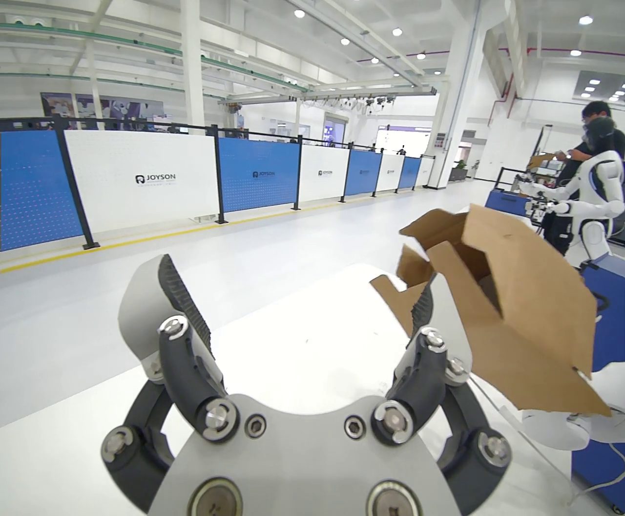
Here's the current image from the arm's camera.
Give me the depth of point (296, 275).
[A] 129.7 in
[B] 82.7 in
B
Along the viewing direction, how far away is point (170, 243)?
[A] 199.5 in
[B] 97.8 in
B
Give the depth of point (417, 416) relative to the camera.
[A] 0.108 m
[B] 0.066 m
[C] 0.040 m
B
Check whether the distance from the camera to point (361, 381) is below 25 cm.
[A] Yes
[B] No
B
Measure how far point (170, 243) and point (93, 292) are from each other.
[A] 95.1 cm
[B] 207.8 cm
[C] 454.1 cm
A
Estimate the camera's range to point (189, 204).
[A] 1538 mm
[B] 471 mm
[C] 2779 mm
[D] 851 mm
C
